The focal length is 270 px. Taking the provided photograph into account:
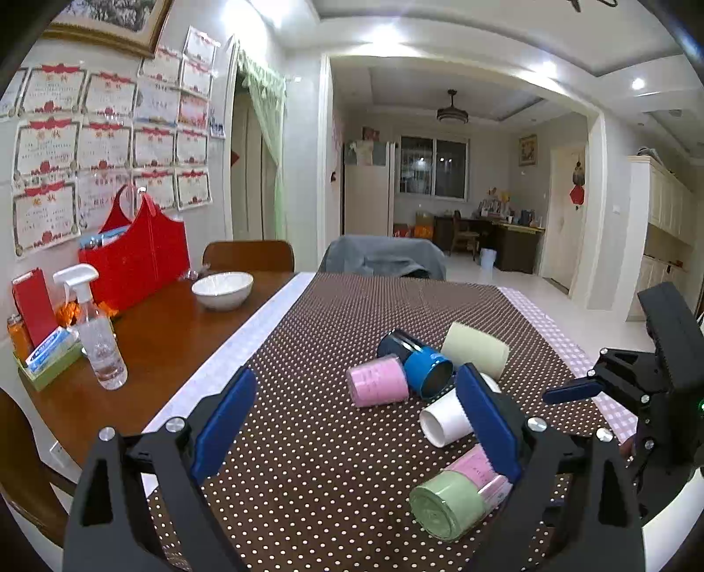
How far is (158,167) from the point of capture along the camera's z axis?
32.70 inches

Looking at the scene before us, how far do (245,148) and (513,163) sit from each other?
4.623 meters

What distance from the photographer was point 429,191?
4.723 metres

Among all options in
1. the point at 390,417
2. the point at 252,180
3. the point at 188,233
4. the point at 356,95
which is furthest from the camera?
the point at 356,95

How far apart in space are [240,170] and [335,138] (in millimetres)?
1405

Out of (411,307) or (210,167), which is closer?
(411,307)

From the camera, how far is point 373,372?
33.3 cm

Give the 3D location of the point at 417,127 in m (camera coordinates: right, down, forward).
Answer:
(1.184, -3.180, 4.274)

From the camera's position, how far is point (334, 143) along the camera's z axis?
2777 millimetres

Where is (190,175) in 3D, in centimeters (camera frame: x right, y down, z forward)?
(-81.2, -60.0, 106.1)

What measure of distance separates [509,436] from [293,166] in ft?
8.455

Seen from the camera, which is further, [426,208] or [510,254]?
[426,208]

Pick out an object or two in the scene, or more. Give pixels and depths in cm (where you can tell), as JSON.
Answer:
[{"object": "spray bottle", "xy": [99, 334]}, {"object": "red bag", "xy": [136, 254], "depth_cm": 61.4}, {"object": "white bowl", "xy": [222, 288]}, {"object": "brown dotted tablecloth", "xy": [308, 352], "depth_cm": 46.4}]

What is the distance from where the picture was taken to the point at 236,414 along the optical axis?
90mm

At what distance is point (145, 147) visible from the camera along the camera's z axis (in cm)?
71.6

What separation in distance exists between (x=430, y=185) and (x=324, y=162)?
3.110 meters

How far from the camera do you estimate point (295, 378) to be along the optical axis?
0.397 meters

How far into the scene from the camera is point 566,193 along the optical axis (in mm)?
2829
